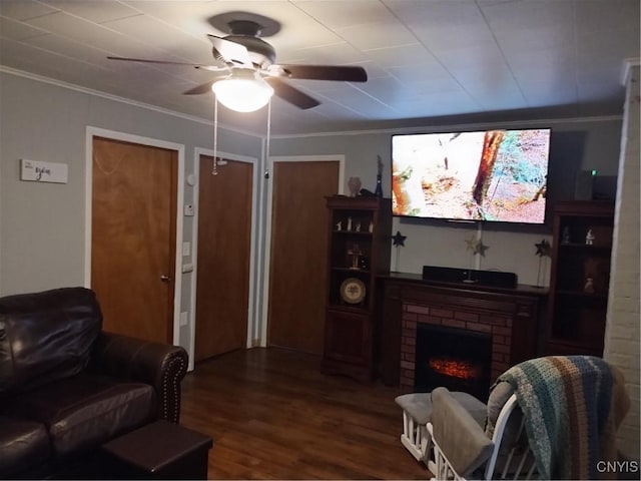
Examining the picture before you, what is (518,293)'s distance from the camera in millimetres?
3828

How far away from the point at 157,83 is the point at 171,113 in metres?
0.94

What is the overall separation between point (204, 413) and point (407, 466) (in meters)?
1.50

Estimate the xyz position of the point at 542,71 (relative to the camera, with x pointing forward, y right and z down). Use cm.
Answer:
(274, 122, -93)

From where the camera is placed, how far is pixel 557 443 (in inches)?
79.9

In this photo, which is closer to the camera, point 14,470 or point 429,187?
point 14,470

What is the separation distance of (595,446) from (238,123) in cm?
376

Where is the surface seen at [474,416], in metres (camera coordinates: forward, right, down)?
(2.68, 0.83, 0.95)

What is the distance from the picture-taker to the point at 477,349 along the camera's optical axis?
160 inches

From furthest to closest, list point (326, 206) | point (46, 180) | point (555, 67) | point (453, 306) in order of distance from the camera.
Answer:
point (326, 206)
point (453, 306)
point (46, 180)
point (555, 67)

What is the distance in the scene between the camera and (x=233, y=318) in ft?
16.9

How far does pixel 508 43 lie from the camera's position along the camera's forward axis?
2.32 meters

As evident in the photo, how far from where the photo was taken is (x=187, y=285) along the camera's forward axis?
4.48 metres

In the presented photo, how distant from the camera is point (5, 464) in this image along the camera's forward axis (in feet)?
7.24

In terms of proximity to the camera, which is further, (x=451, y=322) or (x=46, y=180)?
(x=451, y=322)

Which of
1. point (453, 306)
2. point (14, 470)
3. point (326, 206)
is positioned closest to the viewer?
point (14, 470)

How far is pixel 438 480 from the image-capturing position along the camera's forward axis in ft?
8.82

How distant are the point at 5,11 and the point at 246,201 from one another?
10.3ft

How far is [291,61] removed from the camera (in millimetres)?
2691

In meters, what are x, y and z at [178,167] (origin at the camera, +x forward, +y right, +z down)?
(4.29, -1.22, -0.63)

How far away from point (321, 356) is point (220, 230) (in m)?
1.64

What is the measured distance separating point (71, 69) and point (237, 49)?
1.67 metres

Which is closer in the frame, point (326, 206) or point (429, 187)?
point (429, 187)
